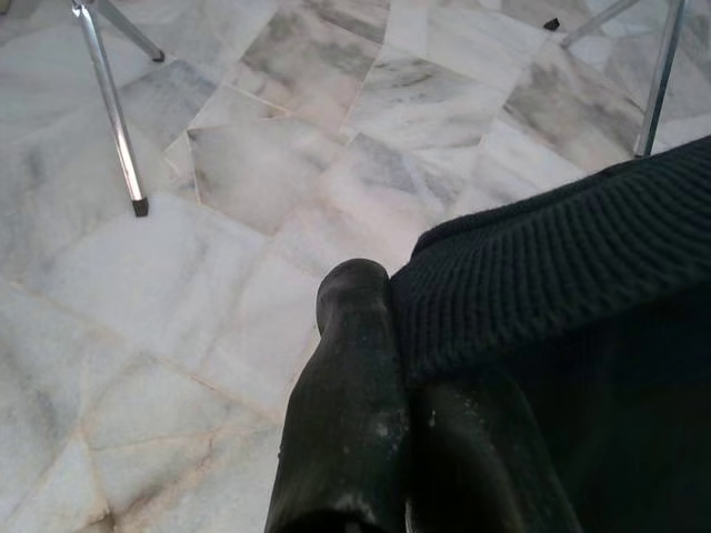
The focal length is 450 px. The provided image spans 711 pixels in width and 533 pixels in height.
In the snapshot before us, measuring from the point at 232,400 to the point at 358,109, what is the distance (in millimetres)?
600

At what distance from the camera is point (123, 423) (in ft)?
2.029

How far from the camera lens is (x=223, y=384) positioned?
651mm

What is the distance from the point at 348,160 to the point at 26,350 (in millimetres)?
602

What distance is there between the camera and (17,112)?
2.731ft

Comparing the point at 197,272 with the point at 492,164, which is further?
the point at 492,164

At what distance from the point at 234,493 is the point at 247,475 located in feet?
0.084

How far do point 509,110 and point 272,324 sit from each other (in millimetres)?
654

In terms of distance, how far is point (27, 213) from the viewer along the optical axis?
74.3 centimetres

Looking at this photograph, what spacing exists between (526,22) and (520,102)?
0.265 m

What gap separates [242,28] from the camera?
96.9 centimetres

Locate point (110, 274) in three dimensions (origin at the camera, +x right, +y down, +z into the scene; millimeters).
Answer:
(-392, 5, 705)

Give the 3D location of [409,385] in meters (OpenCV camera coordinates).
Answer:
(0.007, 0.016, 0.060)

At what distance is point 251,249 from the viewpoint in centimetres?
74.2

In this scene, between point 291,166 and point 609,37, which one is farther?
point 609,37

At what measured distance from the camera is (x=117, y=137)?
0.698 meters

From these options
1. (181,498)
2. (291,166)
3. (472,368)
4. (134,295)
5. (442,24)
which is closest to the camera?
(472,368)

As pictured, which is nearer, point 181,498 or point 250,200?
point 181,498

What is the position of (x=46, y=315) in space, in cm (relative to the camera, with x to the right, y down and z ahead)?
(-47.2, 6.7, 67.1)

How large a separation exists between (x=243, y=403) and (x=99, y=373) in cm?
21.5

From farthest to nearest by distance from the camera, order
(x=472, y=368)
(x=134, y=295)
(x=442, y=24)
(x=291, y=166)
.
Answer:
(x=442, y=24) → (x=291, y=166) → (x=134, y=295) → (x=472, y=368)

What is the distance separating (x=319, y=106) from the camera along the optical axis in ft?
2.920

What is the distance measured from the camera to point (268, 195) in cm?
79.0
